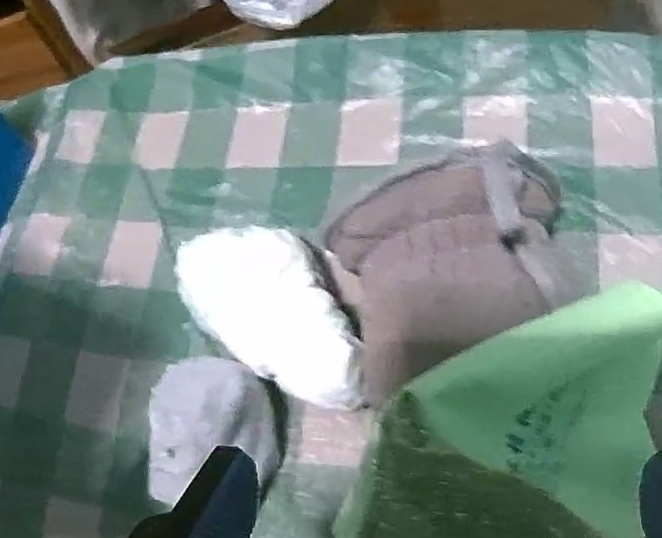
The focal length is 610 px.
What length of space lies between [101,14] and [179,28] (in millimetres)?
114

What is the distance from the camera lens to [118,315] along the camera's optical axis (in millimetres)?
282

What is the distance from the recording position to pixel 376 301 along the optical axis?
0.207 m

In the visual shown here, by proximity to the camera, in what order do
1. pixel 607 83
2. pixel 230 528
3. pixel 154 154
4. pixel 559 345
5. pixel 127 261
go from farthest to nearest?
pixel 154 154
pixel 127 261
pixel 607 83
pixel 559 345
pixel 230 528

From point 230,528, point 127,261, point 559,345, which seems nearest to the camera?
point 230,528

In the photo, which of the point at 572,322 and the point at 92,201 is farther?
the point at 92,201

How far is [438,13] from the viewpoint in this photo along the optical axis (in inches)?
20.13

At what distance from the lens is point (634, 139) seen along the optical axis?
247 millimetres

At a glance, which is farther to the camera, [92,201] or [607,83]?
[92,201]

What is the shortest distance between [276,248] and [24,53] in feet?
2.778

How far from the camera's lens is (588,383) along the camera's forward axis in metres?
0.174

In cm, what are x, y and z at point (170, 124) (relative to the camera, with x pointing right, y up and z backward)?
(-9.0, 7.8, -32.3)

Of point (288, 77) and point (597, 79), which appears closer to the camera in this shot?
point (597, 79)

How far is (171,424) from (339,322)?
73 mm

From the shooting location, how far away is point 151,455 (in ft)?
0.744

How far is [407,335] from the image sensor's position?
7.72 inches

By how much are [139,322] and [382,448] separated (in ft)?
0.518

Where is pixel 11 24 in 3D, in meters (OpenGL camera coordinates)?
(-0.505, 0.370, -0.798)

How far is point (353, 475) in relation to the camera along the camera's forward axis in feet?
0.746

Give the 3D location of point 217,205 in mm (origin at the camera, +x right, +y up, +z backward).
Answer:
(-56, 31, -297)

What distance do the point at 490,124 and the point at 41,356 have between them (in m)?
0.242

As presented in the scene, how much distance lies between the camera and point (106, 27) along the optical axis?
766mm

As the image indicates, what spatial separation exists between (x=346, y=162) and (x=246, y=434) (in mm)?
136
